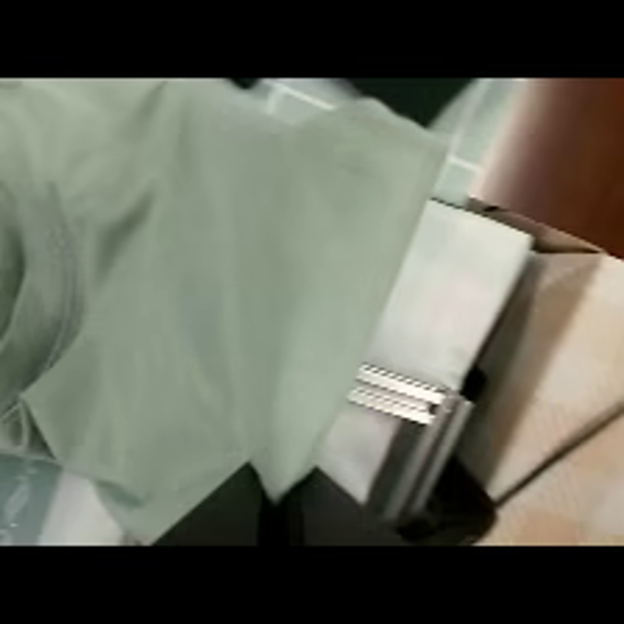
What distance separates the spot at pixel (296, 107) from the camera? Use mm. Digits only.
365
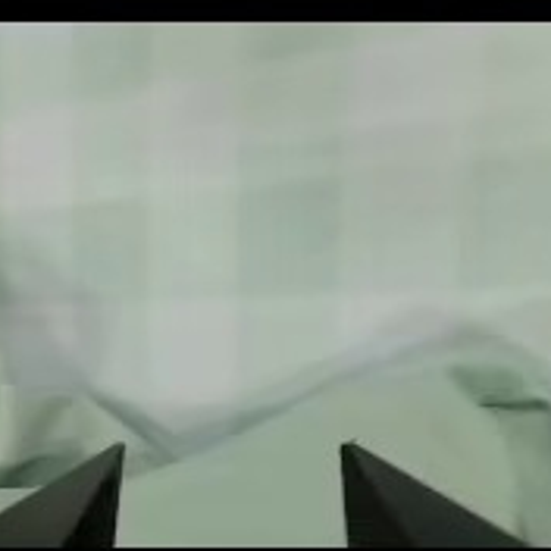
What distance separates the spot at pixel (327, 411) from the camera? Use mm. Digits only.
251
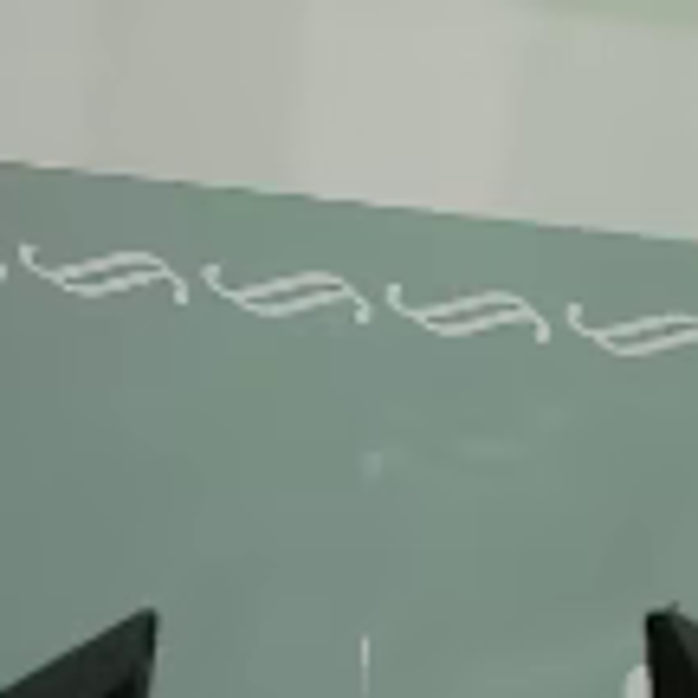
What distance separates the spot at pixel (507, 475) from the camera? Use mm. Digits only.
308
